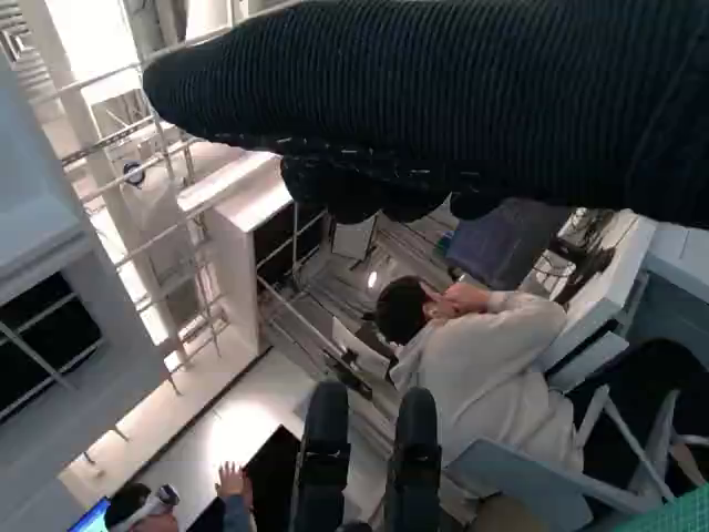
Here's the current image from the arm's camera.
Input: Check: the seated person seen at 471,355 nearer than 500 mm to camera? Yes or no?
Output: no
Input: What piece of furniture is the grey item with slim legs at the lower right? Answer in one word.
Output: Chair
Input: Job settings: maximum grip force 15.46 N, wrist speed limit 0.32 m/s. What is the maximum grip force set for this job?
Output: 15.46 N
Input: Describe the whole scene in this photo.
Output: The tilted view shows an indoor workspace with white surfaces, metal rails and bright lights. Someone in a light hoodie sits with their hands near their face, and another head and a hand are visible near the bottom. A dark ribbed object fills much of the top, and two dark gripper fingers reach in from the bottom edge.
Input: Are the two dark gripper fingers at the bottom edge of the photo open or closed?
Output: Open, with a gap
